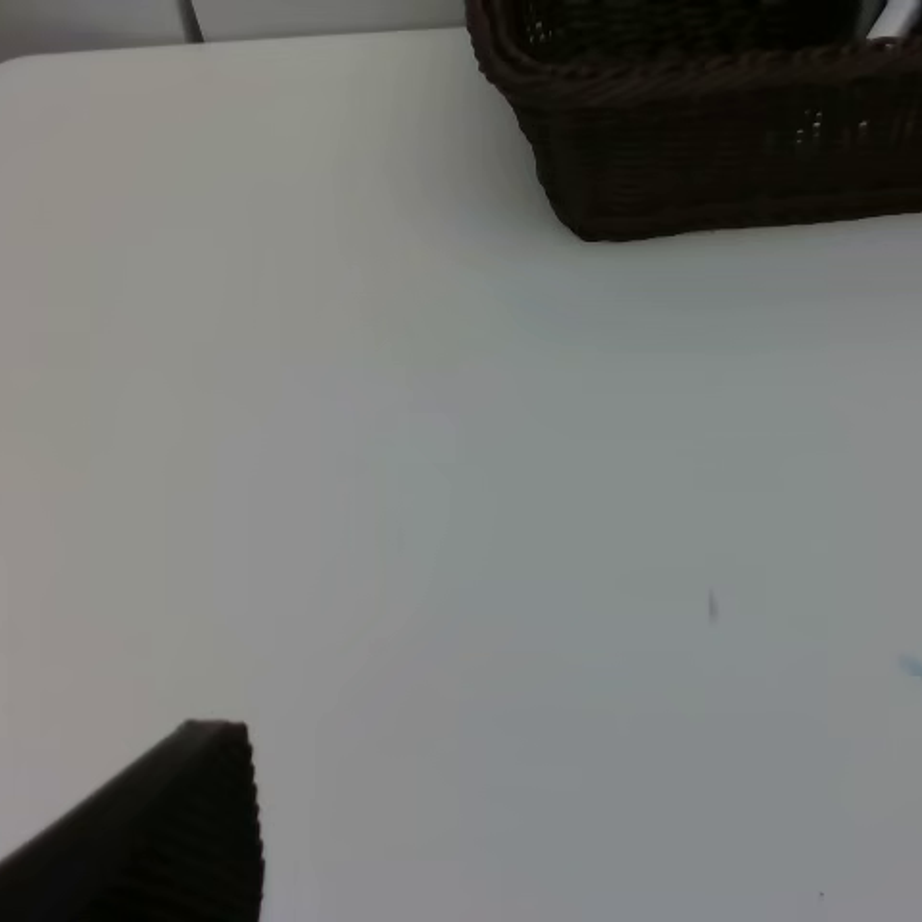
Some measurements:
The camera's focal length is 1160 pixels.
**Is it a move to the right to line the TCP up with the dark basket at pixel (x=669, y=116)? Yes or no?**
Yes

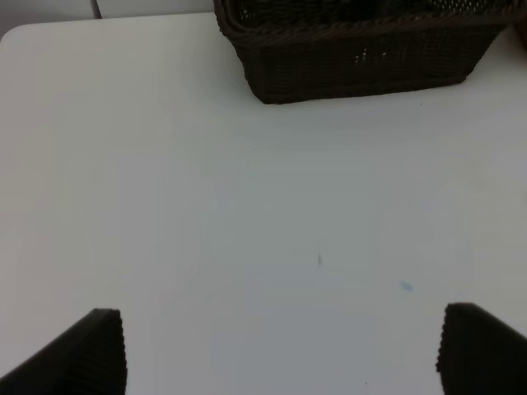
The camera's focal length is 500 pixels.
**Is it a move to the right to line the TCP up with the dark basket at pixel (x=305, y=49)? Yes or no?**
Yes

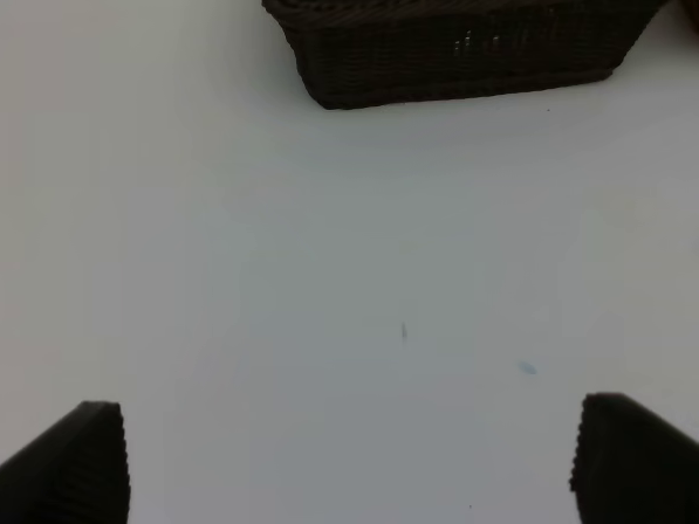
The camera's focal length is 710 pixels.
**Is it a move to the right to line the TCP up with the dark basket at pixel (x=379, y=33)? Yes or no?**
Yes

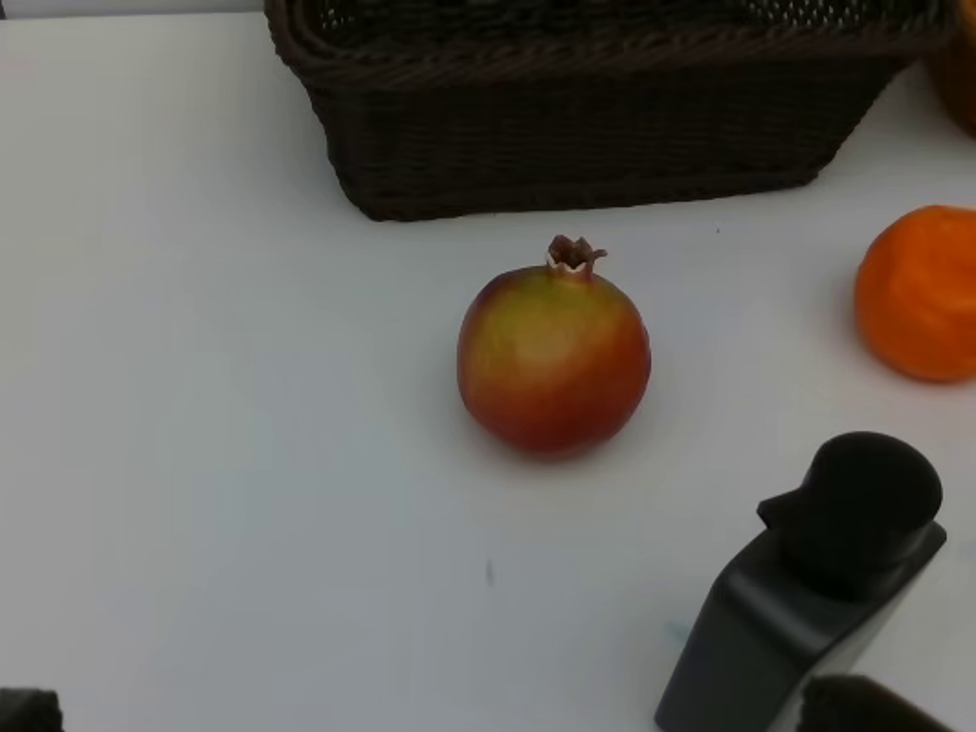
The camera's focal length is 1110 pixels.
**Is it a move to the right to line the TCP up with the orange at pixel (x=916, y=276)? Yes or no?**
Yes

